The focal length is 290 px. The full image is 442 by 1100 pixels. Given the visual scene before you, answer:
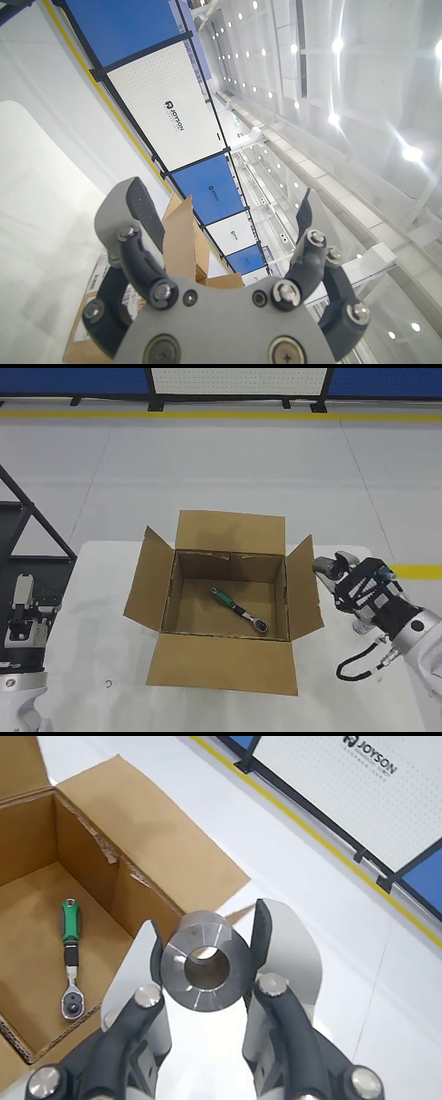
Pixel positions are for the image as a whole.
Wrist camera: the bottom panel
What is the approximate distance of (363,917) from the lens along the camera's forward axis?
1871 millimetres

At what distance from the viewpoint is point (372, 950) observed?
1722 millimetres

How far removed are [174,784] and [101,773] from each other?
5.075 ft

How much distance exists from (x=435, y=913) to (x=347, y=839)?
2.891ft

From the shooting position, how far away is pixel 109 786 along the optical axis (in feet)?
1.41

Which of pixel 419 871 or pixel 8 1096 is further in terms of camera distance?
pixel 419 871

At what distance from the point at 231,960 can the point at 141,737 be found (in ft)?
7.70

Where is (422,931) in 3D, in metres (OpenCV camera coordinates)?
(1.461, 0.119, 2.045)

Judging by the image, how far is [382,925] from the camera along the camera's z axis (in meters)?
1.90

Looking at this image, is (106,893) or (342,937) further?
(342,937)

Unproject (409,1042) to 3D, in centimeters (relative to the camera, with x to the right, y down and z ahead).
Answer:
(96.9, 65.4, 145.3)

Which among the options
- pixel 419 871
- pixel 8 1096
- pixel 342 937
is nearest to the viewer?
pixel 8 1096

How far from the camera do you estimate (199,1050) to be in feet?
1.51

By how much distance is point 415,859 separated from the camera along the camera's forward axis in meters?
2.05

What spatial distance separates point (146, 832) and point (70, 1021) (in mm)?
295

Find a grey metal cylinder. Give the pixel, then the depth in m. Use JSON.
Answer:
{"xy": [203, 967], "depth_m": 0.119}

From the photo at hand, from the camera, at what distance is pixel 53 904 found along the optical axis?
48.1 centimetres

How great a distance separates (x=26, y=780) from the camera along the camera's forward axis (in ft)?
1.24
